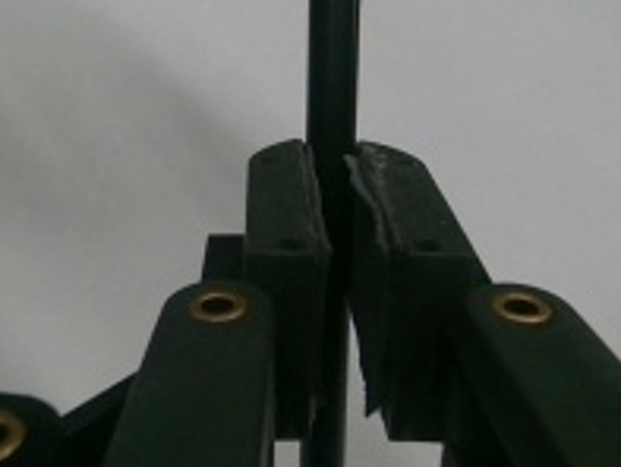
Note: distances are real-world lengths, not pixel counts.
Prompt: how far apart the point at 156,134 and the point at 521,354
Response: approx. 18.7 centimeters

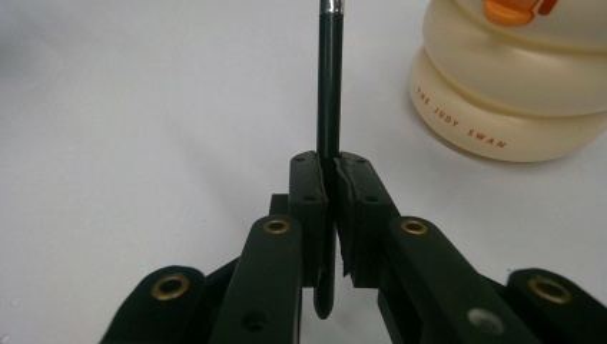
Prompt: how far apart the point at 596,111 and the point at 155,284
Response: approx. 17.3 centimeters

